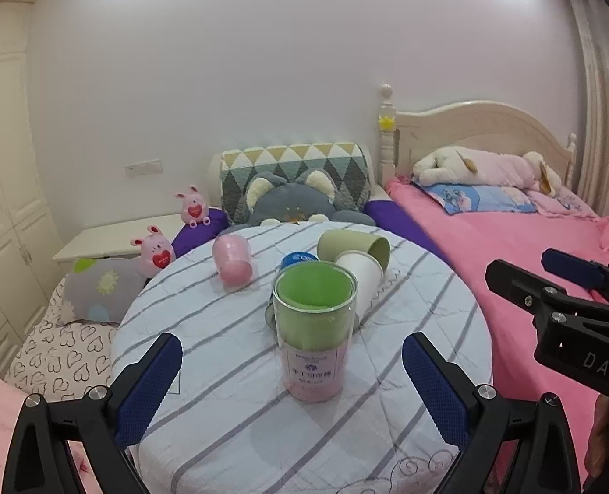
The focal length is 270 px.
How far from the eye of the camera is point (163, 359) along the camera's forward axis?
0.282ft

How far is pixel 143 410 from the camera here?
0.213ft

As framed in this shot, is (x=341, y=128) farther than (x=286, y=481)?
Yes

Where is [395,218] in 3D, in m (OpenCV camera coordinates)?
(0.335, -0.105, 0.954)

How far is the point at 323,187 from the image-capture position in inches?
42.61

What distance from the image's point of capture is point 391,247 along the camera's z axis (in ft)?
1.663

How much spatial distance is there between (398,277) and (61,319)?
54.93 inches

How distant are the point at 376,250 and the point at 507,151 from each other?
149.6 centimetres

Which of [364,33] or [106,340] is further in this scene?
[364,33]

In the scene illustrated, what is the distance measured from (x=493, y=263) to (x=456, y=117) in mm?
1446

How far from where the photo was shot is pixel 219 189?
1.159 meters

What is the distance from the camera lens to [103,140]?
3.768 feet

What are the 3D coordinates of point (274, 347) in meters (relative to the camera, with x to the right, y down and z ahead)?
(-0.035, 0.121, 0.309)

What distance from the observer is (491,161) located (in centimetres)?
112.7

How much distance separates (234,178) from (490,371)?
113.6 cm

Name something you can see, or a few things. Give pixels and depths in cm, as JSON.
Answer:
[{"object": "round striped table", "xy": [253, 429], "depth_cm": 21.2}]

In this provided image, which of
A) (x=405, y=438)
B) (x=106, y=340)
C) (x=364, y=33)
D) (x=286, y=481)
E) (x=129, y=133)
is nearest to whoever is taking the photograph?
(x=286, y=481)

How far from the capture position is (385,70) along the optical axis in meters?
1.080
